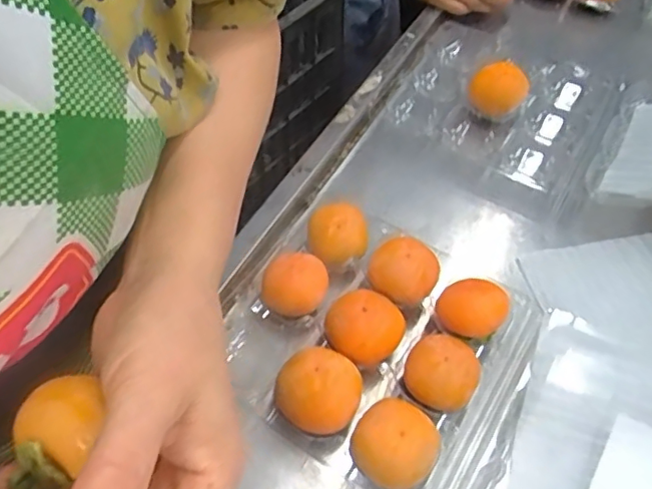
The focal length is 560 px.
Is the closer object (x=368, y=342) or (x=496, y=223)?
(x=368, y=342)

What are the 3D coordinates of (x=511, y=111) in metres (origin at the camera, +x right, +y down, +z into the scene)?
(0.195, -0.140, 0.608)

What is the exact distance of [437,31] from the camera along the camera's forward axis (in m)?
0.735

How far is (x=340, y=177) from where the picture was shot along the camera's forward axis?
1.867ft

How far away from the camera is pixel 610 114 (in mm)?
618

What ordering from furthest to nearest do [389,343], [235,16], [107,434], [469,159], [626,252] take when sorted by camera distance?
[469,159], [626,252], [389,343], [235,16], [107,434]

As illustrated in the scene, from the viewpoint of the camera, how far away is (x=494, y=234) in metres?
0.532

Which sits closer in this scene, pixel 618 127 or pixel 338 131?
pixel 338 131

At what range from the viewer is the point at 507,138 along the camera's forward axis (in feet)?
1.966

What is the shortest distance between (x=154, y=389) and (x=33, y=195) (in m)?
0.073

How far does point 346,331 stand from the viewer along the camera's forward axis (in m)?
0.413

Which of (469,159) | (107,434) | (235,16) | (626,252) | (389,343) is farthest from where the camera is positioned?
(469,159)

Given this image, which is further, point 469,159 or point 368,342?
point 469,159

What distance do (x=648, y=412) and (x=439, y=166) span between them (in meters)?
0.293

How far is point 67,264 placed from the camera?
0.644 ft

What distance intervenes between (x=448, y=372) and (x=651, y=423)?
0.486ft

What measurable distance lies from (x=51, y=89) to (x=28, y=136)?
17mm

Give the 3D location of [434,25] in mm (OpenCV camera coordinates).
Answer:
(139, -283, 739)

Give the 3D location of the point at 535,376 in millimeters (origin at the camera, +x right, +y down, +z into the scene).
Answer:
(154, 98, 420)

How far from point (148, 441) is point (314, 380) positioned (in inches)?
8.53

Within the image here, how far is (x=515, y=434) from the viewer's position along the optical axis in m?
0.410

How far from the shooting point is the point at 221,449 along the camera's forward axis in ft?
0.640

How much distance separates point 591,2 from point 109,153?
2.912 ft
